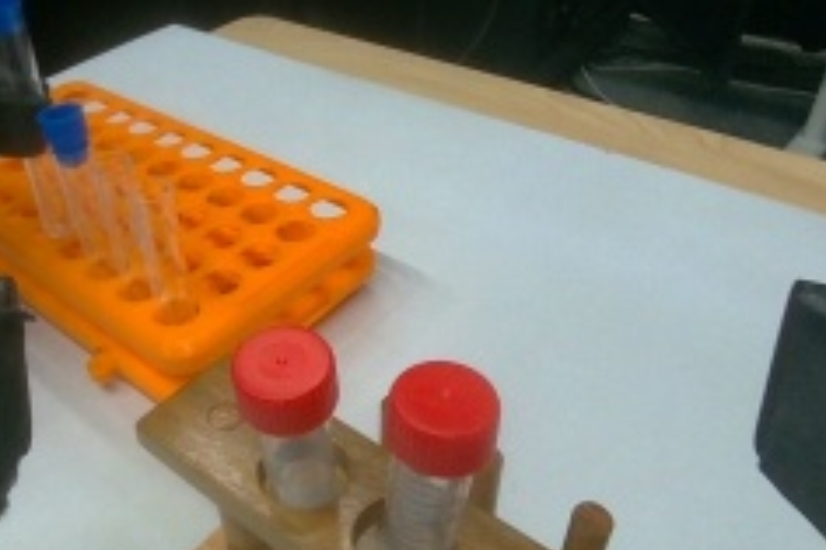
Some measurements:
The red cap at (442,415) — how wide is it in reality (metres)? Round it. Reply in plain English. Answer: About 0.02 metres across.
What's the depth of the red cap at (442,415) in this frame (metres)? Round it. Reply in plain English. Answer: Around 0.14 metres.
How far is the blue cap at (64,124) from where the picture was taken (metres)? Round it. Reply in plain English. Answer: 0.27 metres from the camera.
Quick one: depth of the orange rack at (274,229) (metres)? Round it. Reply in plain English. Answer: Roughly 0.33 metres from the viewpoint.
